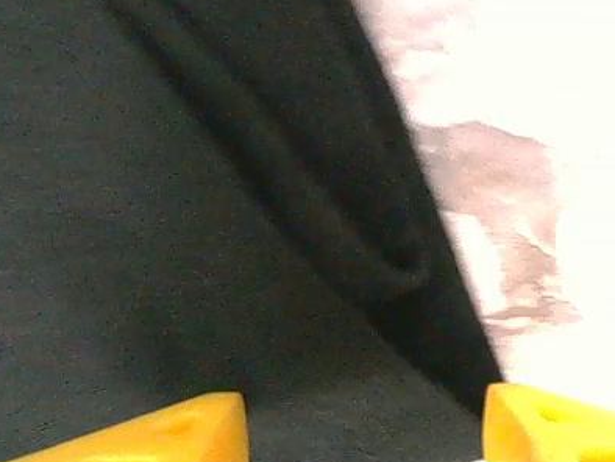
> Looking at this photo, is point [294, 308] or point [106, 447] farther from where the picture was taken?
Point [294, 308], by depth.
> Tell me the distance from the camera to point [269, 175]. Give it in mm.
Around 94 mm.
> What is the direct line distance between point [294, 308] and point [106, 447]? Give it in mm.
Best guess: 35 mm.
> Depth of point [433, 216] from the viewer? Give it in mm.
Close to 97 mm.
> I want to know how far point [269, 175] is from point [433, 216]. Give it in mm.
Estimated: 27 mm.
